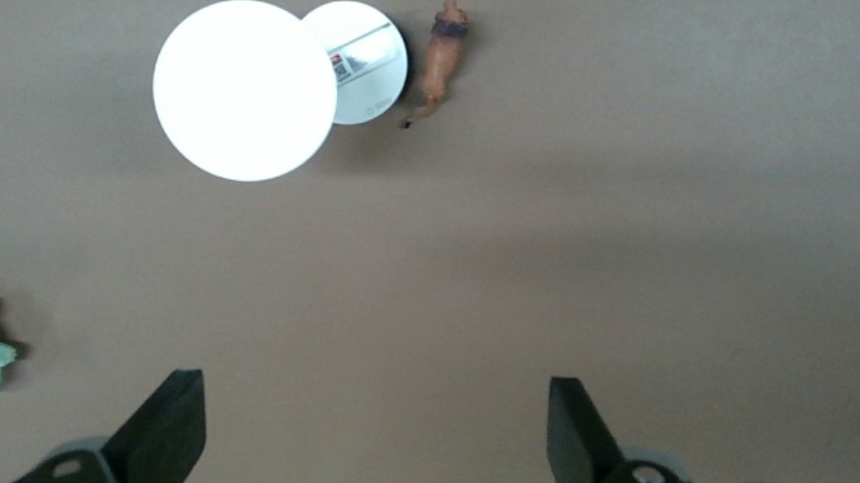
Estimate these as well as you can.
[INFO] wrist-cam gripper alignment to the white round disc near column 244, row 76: Left 10 cm; up 12 cm
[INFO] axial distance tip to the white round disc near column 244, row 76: 23 cm
